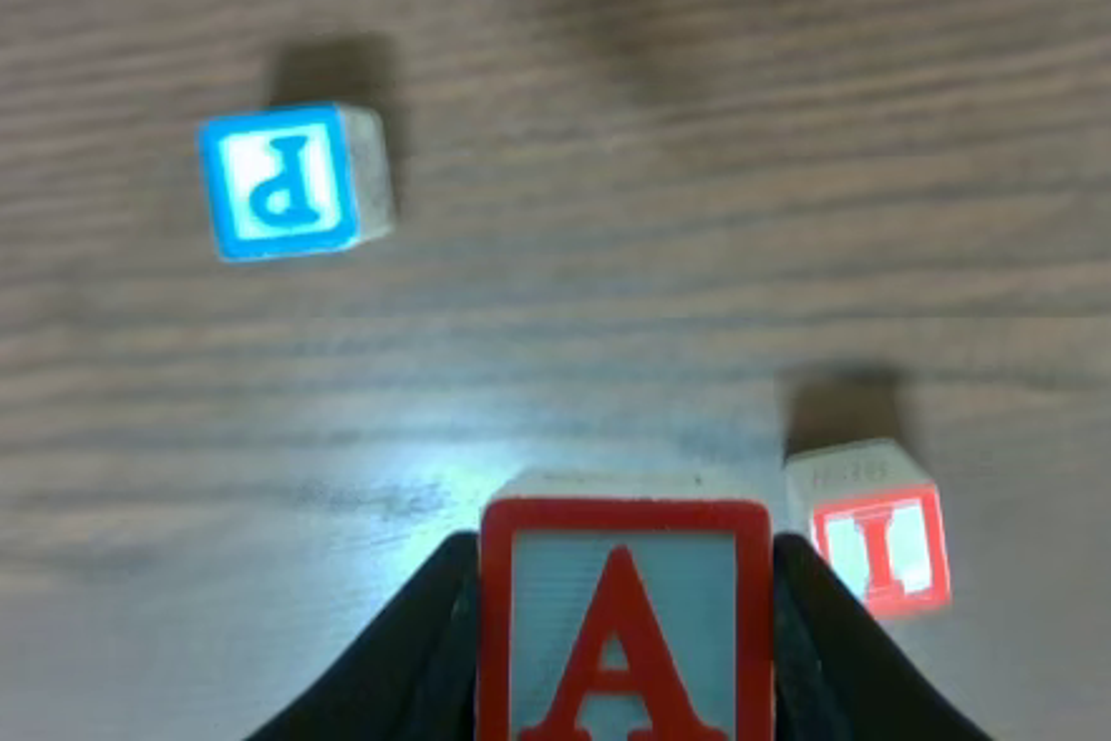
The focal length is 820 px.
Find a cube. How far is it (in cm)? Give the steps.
Position in the image: (296, 160)
Edges: (286, 108), (307, 253)
Span in pixels = √((307 - 286)² + (253 - 108)²) = 147 px
Real span ≈ 3.0 cm
Distance = focal length · real span / span in pixels = 820 · 3.0 / 147 = 16.7 cm
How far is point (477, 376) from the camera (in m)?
0.211
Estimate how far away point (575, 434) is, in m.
0.214
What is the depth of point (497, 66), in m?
0.198
